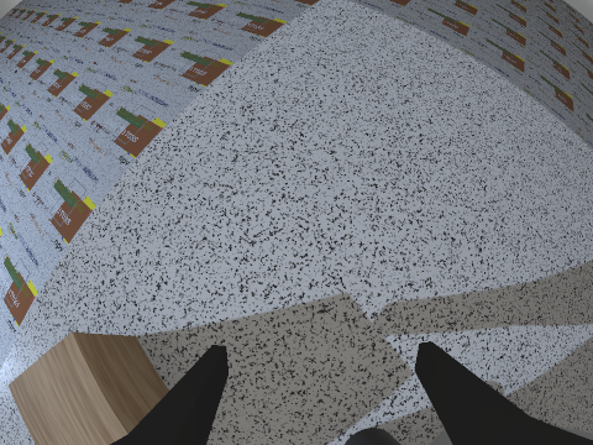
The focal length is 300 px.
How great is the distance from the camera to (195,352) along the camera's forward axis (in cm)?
13.2

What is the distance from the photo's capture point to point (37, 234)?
79.0cm

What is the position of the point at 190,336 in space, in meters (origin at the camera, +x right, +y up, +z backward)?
(-0.052, -0.056, -0.134)

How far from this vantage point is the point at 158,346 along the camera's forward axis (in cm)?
13.2

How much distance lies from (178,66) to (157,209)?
116.6 cm

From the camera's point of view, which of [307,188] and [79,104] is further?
[79,104]

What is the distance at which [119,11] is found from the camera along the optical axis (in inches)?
50.59

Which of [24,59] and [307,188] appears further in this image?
[24,59]

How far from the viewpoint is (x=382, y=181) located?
0.166 meters

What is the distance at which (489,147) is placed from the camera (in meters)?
0.178

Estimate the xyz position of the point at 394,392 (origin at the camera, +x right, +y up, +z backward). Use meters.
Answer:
(0.048, -0.083, -0.126)

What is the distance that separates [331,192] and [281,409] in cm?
11.5

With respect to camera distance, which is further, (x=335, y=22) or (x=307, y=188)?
(x=335, y=22)

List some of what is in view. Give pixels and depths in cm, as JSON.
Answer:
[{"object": "cube", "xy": [88, 389], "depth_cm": 7.7}]

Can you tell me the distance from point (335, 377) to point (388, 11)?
165.6 cm

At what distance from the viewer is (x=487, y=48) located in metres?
1.173

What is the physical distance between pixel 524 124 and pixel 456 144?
0.086 meters

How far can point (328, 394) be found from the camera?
126mm
